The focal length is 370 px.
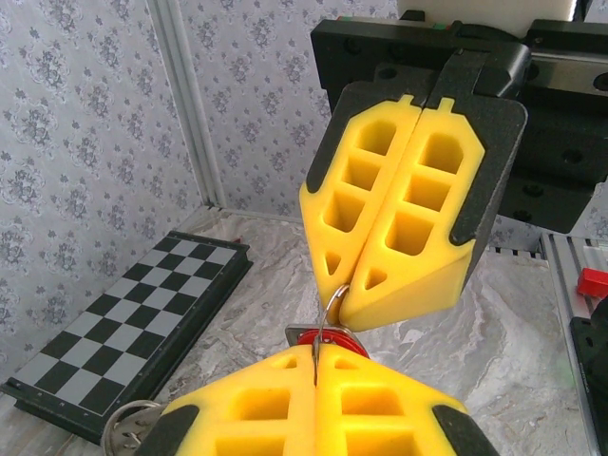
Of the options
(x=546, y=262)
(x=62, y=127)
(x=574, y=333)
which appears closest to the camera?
(x=574, y=333)

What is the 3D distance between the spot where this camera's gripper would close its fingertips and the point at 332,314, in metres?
0.015

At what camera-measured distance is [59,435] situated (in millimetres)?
461

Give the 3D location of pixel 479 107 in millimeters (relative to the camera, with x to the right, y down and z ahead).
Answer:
(45, -32, 97)

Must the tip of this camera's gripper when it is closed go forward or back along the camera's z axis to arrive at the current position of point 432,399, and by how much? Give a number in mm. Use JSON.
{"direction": "back", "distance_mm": 28}

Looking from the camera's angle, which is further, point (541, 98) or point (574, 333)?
point (574, 333)

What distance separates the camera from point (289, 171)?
0.829 metres

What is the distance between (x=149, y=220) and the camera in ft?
2.511

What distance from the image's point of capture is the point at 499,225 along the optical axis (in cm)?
72.7

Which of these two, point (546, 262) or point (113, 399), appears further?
point (546, 262)

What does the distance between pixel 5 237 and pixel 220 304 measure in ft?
1.037

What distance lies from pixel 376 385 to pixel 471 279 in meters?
0.613

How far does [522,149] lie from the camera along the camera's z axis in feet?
0.412

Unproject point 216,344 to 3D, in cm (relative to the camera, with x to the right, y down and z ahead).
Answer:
(-13.8, 17.3, 55.6)

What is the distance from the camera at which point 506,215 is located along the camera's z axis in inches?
5.75

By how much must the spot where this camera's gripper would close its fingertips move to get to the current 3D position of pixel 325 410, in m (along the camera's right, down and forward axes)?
(0.002, -0.004, -0.030)

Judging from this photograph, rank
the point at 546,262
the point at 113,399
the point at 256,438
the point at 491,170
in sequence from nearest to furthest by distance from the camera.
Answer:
the point at 256,438
the point at 491,170
the point at 113,399
the point at 546,262

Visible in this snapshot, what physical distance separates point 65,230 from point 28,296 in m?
0.111

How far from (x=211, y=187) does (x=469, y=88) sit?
86.6 cm

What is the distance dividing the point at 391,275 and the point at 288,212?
0.810 meters

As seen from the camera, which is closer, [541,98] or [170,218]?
[541,98]

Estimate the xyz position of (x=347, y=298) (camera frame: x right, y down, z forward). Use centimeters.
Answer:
(1.0, 1.9, 9.9)

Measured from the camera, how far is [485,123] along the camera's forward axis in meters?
0.095

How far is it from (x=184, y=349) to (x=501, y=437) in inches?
16.66

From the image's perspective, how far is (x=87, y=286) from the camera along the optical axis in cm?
64.6

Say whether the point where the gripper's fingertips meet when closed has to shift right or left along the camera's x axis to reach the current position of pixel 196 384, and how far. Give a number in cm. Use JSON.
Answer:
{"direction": "left", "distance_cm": 15.4}

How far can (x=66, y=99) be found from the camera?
1.851 feet
